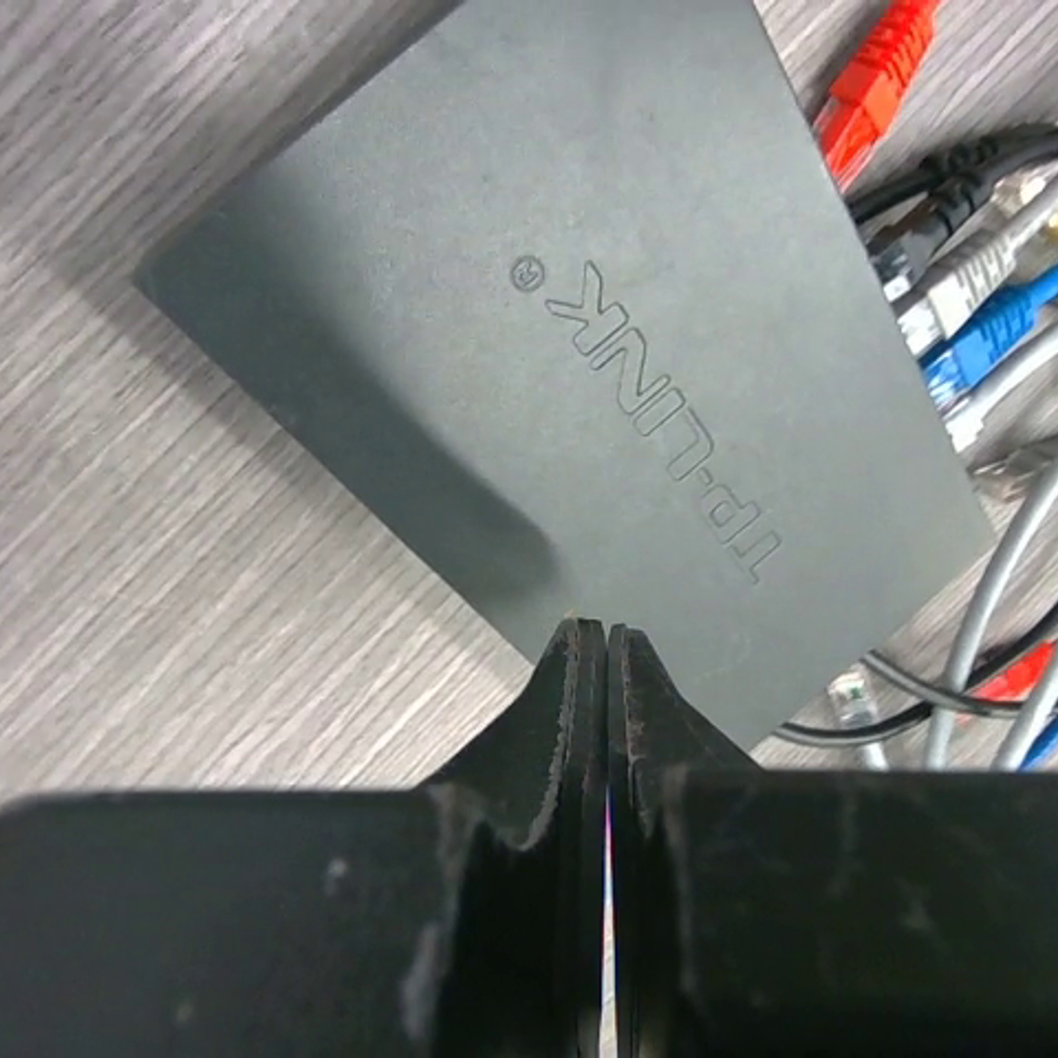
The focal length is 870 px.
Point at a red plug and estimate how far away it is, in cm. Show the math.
Pixel: (871, 87)
Endpoints: (842, 71), (901, 101)
Apparent span = √((901 - 842)² + (101 - 71)²) = 66 px
Real span ≈ 1.3 cm
Distance = focal length × real span / apparent span = 870 × 1.3 / 66 = 17.1 cm
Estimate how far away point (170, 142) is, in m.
0.13
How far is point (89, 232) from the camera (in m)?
0.14
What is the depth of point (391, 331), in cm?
13.5
